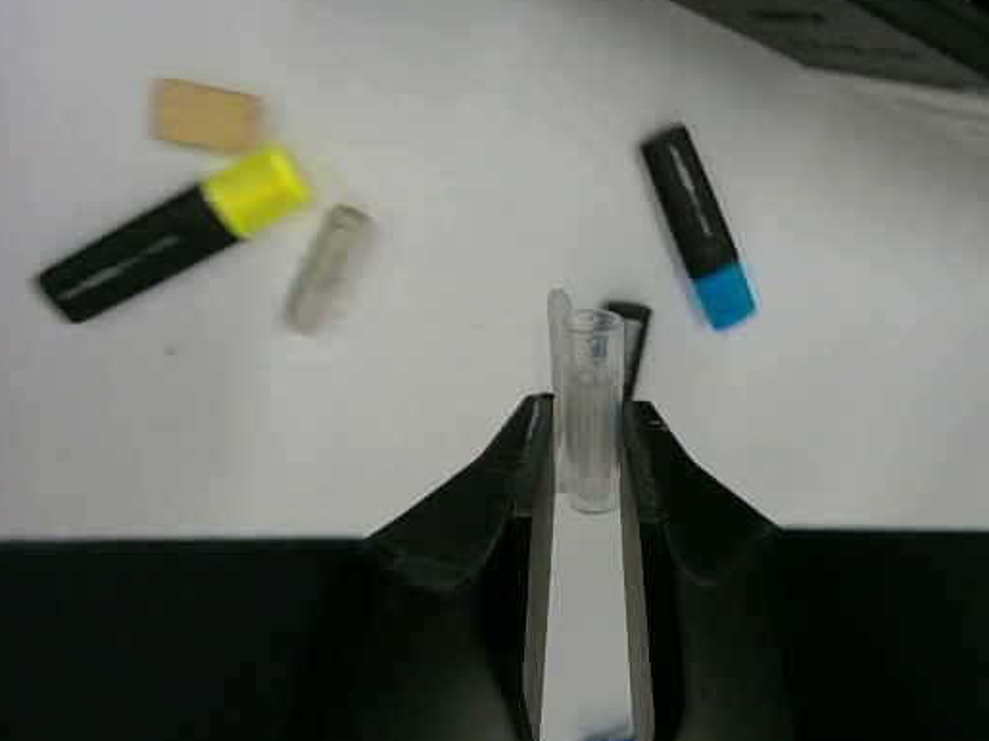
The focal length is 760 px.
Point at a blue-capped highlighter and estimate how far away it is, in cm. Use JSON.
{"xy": [701, 227], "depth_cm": 36.1}
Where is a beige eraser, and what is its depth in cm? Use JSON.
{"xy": [208, 114], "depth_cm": 27.9}
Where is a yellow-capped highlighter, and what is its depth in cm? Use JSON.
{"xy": [162, 242], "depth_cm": 28.7}
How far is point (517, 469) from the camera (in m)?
0.101
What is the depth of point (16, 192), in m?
0.278
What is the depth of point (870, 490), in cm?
48.6
